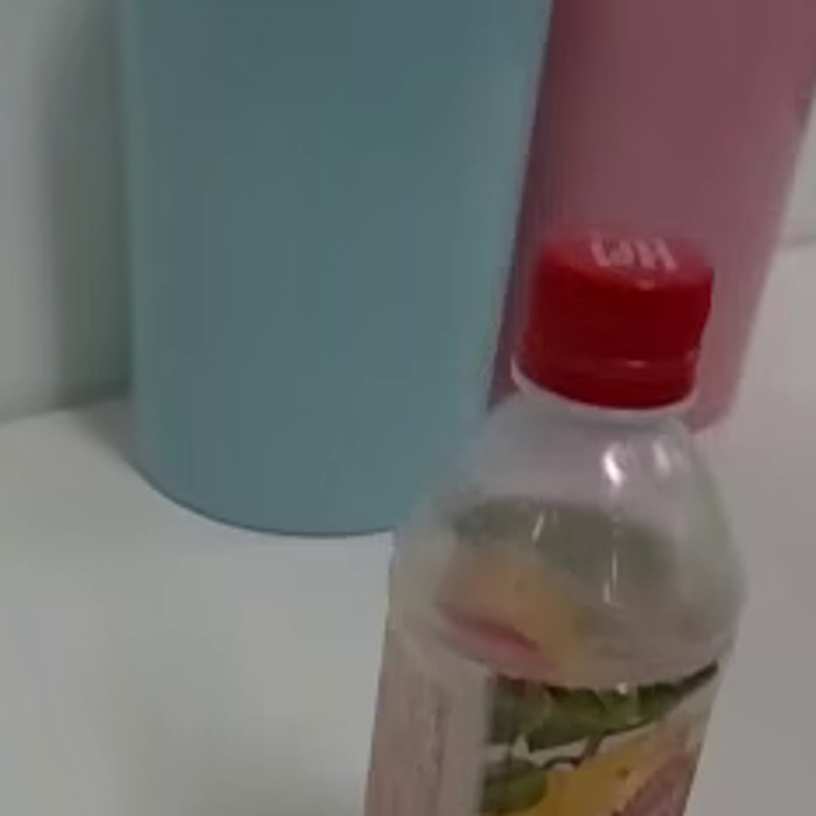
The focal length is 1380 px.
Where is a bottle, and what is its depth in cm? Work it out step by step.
Pixel: (555, 653)
Opposite edges: (387, 653), (703, 732)
Apparent span = √((703 − 387)² + (732 − 653)²) = 326 px
True span ≈ 6.3 cm
Depth = focal length × true span / apparent span = 1380 × 6.3 / 326 = 26.7 cm
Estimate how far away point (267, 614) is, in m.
0.505
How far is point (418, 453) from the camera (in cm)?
54.0
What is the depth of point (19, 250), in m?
0.574
